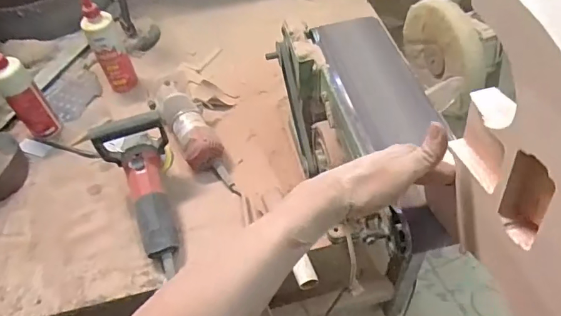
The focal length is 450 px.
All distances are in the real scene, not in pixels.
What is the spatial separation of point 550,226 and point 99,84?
997 millimetres

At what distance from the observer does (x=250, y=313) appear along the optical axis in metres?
0.368

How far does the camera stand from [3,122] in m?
0.964

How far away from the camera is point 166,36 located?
1164 mm

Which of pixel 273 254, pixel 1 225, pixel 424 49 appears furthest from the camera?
pixel 424 49

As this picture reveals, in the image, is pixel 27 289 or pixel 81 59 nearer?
pixel 27 289

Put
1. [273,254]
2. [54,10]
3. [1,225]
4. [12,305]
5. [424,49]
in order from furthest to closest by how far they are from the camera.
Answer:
[54,10] > [424,49] > [1,225] > [12,305] > [273,254]

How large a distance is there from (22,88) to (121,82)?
202 millimetres

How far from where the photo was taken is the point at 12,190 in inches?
34.70

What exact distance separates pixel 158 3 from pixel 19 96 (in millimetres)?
502

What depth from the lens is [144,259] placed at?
78.1 cm

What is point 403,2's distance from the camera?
1.229 metres

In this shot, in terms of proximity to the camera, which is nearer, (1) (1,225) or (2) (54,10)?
(1) (1,225)

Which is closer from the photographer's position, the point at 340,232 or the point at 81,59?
the point at 340,232

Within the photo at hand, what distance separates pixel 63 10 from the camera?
115.7cm

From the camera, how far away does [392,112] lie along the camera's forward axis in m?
0.591

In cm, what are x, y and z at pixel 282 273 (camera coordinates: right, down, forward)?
(0.2, 9.9, 38.6)

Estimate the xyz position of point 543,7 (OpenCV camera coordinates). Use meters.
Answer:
(0.161, -0.092, 0.275)

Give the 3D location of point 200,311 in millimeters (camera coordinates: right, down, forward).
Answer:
(-62, 119, 346)

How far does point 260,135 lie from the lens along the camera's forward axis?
0.934 m

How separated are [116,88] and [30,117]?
190mm

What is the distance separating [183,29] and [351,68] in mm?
670

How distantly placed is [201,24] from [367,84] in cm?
71.2
